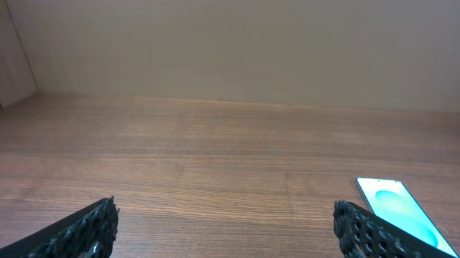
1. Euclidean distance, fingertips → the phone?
Roughly 326 mm.
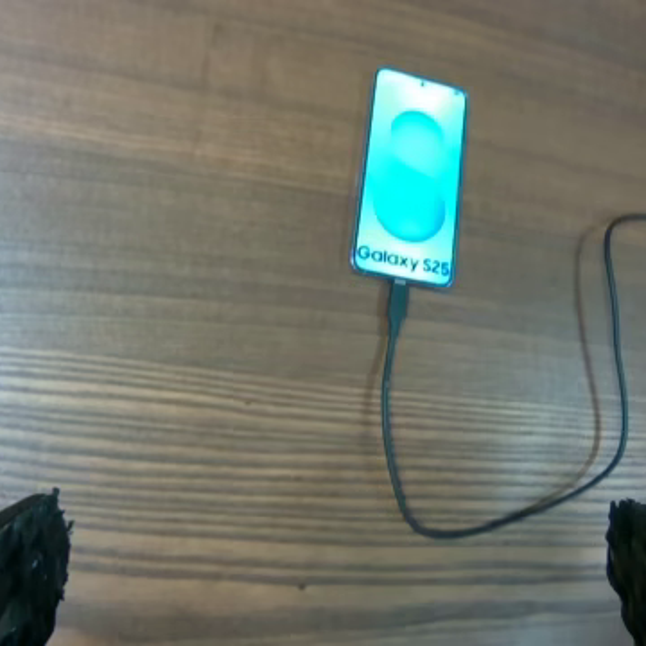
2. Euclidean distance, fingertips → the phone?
Roughly 336 mm.
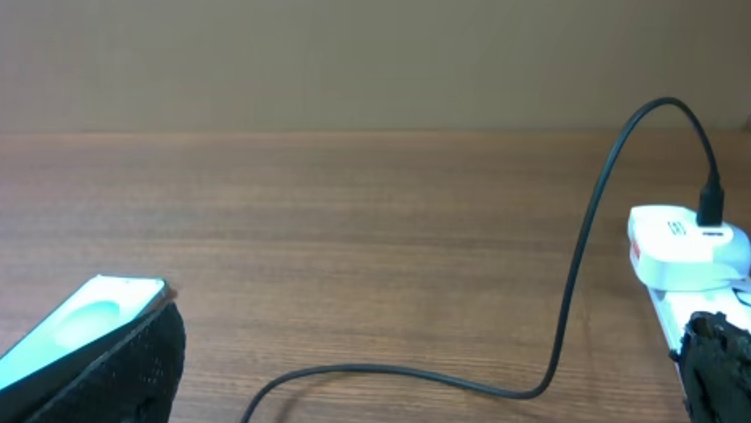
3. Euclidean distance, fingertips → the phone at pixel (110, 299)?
Roughly 374 mm.
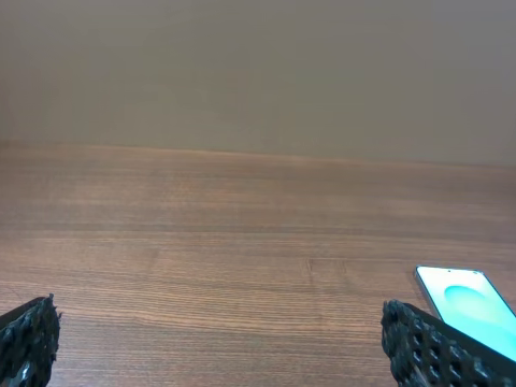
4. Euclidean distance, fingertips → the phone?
Roughly 326 mm.
